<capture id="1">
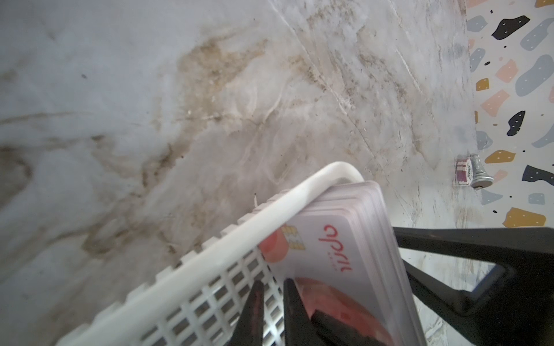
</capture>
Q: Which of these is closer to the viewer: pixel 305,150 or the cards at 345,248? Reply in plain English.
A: I'd say the cards at 345,248.
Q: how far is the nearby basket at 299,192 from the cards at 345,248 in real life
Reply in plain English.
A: Just about 24 millimetres.
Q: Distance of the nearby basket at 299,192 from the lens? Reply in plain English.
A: Roughly 68 millimetres.
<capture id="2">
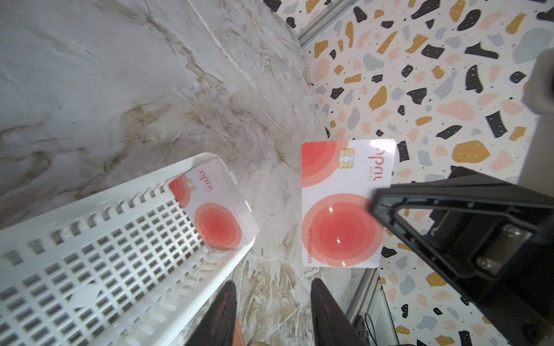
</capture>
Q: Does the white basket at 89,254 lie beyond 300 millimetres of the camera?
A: Nope.
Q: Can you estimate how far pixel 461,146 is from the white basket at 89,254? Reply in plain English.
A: roughly 705 millimetres
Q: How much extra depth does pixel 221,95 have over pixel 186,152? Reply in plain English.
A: Roughly 65 millimetres.
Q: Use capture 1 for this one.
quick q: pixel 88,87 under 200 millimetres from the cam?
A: Yep.
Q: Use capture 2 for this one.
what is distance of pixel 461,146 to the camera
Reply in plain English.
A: Maybe 484 millimetres.
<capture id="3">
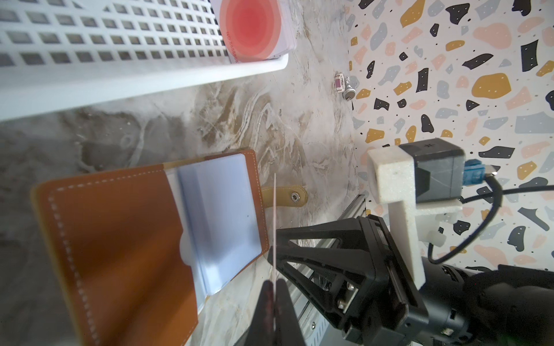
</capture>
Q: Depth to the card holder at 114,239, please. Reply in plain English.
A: The depth is 83 millimetres.
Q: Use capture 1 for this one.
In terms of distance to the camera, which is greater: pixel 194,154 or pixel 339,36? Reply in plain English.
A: Pixel 339,36 lies farther out.
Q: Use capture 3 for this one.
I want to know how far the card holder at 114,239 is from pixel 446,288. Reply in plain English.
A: Estimated: 214 millimetres.
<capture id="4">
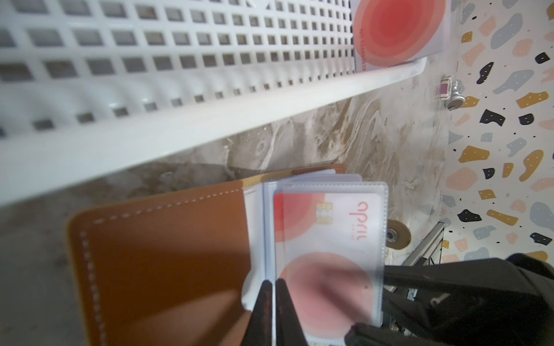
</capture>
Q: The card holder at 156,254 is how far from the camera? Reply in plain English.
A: Its depth is about 72 millimetres.
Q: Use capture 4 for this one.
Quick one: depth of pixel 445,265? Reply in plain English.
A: About 104 millimetres from the camera.
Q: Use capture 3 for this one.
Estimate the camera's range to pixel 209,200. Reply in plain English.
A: Approximately 149 millimetres.
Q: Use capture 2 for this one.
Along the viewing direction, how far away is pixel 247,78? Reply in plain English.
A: I'd say 353 millimetres.
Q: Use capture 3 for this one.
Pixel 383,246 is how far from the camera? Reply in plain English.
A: Looks like 160 millimetres.
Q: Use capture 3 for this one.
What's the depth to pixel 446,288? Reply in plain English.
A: It's roughly 146 millimetres from the lens.
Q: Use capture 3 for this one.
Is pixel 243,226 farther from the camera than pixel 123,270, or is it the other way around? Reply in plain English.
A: Pixel 243,226 is the more distant one.
